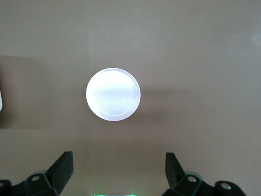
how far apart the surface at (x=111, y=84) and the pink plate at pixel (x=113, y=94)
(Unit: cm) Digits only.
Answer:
3.5
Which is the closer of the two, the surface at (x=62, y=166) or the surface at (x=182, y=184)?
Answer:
surface at (x=182, y=184)
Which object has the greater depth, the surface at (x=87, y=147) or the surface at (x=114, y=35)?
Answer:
surface at (x=87, y=147)
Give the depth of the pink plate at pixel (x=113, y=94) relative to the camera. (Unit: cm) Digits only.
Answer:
55.5
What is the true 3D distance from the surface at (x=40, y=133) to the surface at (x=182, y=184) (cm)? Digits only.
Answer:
61.6
